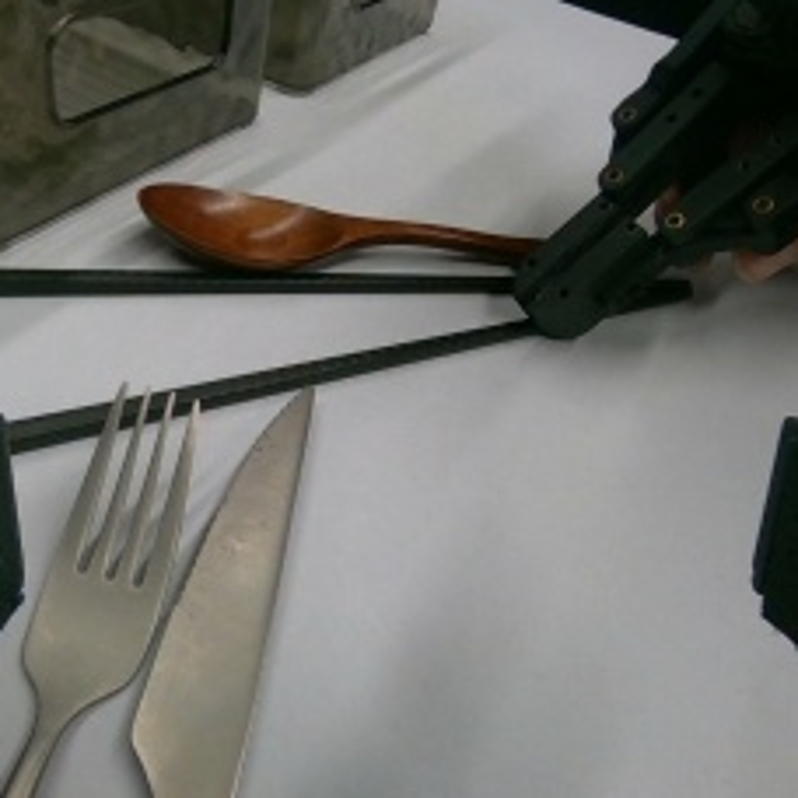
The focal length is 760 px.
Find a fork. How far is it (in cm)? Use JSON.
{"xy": [99, 603], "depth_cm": 15.3}
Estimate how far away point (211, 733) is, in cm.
13.7
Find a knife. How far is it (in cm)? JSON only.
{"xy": [190, 719], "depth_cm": 13.9}
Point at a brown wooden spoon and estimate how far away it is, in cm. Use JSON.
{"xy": [243, 229], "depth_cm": 23.4}
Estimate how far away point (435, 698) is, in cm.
15.3
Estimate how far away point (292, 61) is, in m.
0.334
